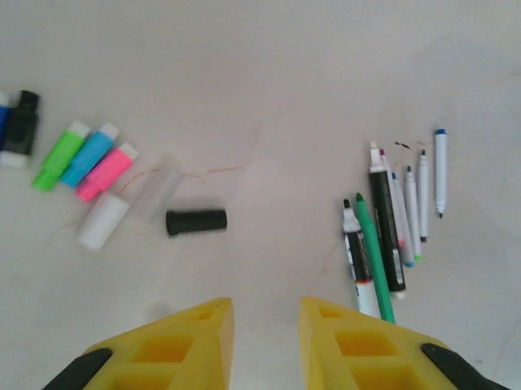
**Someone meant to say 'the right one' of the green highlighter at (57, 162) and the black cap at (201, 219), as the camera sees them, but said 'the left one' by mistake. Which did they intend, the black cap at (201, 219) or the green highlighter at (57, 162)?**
the black cap

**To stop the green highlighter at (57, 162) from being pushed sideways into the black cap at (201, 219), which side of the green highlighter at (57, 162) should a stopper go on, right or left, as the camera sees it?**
right

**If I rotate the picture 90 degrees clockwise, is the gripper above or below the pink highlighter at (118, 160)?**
below

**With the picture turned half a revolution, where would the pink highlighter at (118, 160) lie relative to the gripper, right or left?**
right

